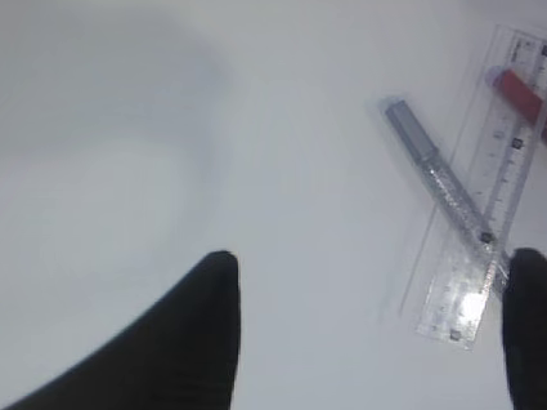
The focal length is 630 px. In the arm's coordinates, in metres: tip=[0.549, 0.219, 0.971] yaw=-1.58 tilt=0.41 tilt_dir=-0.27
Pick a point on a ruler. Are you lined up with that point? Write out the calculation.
Ruler: pixel (498, 141)
Spot straight below the gripper: (321, 202)
Error right in the image: about 0.092 m
Error up in the image: about 0.033 m
Image right, in the arm's axes = (cos(yaw), sin(yaw)) = (cos(-1.58), sin(-1.58)) = (-0.009, -1.000)
Image up, in the arm's axes = (-sin(yaw), cos(yaw)) = (1.000, -0.009)
Move = error right * image right + error up * image up = 0.092 * (-0.009, -1.000) + 0.033 * (1.000, -0.009) = (0.032, -0.092) m
Target = tip + move = (0.549, 0.219) + (0.032, -0.092) = (0.581, 0.127) m
Length of the move = sqrt(0.032^2 + (-0.092)^2) = 0.097 m
Lined up (within 0.02 m)? 0.097 >= 0.02, so no
